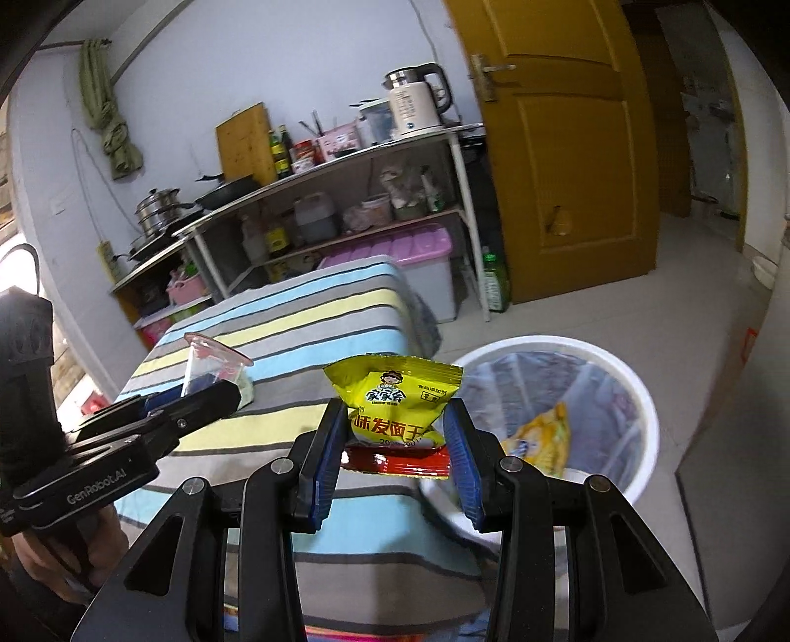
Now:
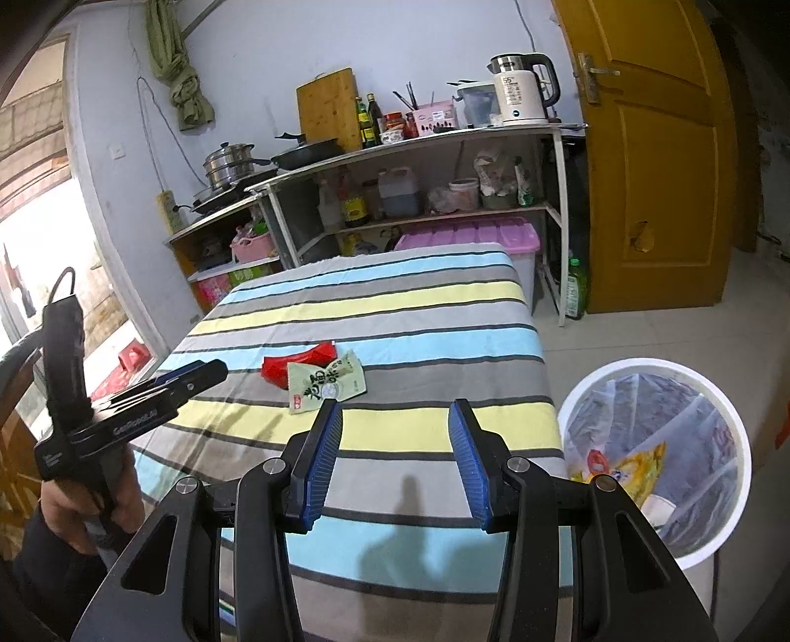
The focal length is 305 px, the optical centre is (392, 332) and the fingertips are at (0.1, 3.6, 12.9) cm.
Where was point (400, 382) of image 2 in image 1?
[277, 390]
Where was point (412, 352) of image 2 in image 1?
[289, 364]
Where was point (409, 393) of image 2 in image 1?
[282, 398]
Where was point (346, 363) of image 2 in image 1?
[240, 381]
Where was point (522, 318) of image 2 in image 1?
[386, 321]
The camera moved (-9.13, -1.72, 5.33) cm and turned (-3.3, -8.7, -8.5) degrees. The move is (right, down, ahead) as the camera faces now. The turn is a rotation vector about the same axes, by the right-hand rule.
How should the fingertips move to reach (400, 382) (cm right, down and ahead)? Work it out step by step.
Match in image 1: (277, 390)
Lens distortion: too large to triangulate
Depth ≈ 28.1 cm
Right of the camera = (x - centre x) × depth / focal length = (400 - 392) × 28.1 / 305 = 0.7 cm
Down from the camera = (y - centre y) × depth / focal length = (382 - 332) × 28.1 / 305 = 4.6 cm
Offset = (right, down, depth) - fingertips = (0.7, 4.6, 28.1) - (0.1, 3.6, 12.9) = (0.6, 1.0, 15.2) cm
Between the fingers? no
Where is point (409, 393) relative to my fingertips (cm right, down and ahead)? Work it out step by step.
Match in image 1: (282, 398)
Lens distortion: too large to triangulate
Depth ≈ 26.7 cm
Right of the camera = (x - centre x) × depth / focal length = (409 - 392) × 26.7 / 305 = 1.5 cm
Down from the camera = (y - centre y) × depth / focal length = (393 - 332) × 26.7 / 305 = 5.3 cm
Offset = (right, down, depth) - fingertips = (1.5, 5.3, 26.7) - (0.1, 3.6, 12.9) = (1.4, 1.7, 13.8) cm
Between the fingers? no
